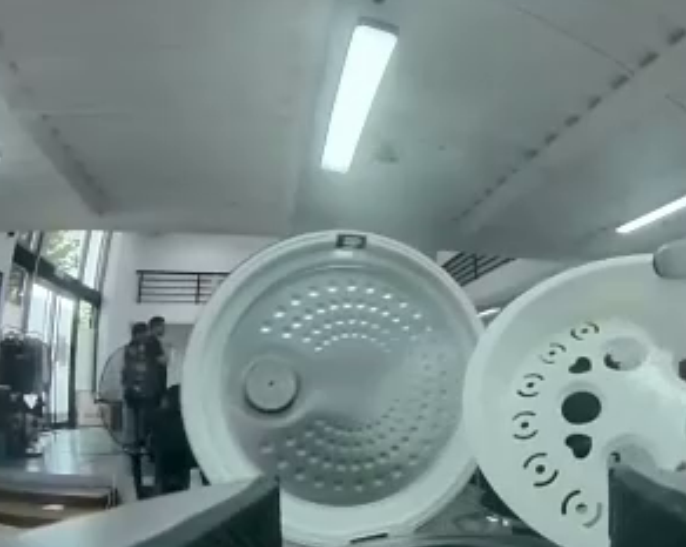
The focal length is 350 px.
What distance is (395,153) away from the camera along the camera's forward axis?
2.815 m

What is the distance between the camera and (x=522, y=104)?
2127 mm

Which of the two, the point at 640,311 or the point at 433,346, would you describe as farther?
the point at 433,346

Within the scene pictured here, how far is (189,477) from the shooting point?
6.407 ft

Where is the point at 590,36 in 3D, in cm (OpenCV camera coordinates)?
(128.5, -141.3, 149.5)

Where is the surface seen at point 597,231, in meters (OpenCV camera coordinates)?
(3.367, -0.654, 3.953)

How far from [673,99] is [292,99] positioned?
2.643m

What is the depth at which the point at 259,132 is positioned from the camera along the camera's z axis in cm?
257.5

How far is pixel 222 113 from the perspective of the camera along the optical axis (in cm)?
237.8

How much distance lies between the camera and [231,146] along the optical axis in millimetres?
2740

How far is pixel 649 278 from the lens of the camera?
0.181 meters

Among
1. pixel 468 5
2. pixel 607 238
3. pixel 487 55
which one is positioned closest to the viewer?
pixel 468 5

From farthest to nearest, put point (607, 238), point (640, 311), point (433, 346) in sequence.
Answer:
point (607, 238) > point (433, 346) > point (640, 311)

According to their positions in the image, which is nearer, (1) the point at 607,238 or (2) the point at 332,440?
(2) the point at 332,440

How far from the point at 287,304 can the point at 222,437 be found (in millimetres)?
120

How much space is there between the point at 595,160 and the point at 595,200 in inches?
34.77

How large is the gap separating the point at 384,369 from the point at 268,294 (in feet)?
0.390

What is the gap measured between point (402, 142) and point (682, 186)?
3091mm

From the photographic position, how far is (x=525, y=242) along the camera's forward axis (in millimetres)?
4309

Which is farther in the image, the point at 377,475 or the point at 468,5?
the point at 468,5

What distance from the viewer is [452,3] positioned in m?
1.520

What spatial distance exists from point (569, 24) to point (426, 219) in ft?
8.750

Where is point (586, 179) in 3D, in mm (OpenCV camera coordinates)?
(2276, -982, 2849)
